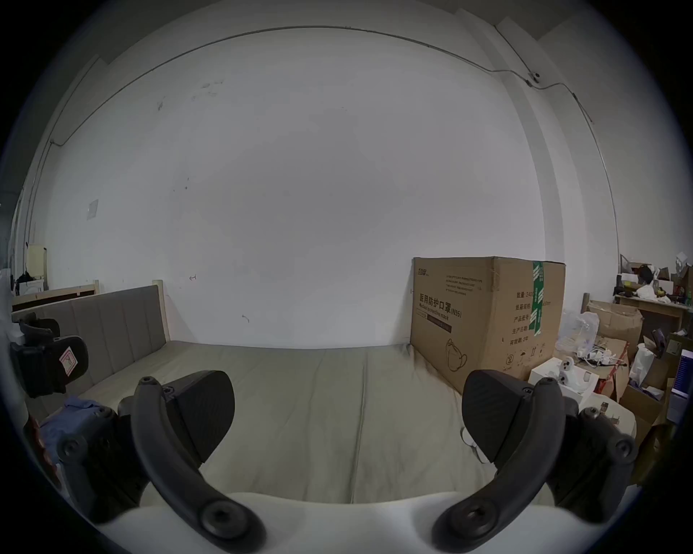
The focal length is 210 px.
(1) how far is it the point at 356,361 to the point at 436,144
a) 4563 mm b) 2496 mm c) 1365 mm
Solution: c
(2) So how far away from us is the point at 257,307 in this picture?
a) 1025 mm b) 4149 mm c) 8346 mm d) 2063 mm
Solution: a
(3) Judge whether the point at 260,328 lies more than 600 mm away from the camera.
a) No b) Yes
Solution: b
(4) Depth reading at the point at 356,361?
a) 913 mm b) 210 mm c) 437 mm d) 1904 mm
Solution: a
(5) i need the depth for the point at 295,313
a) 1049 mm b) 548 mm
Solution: a
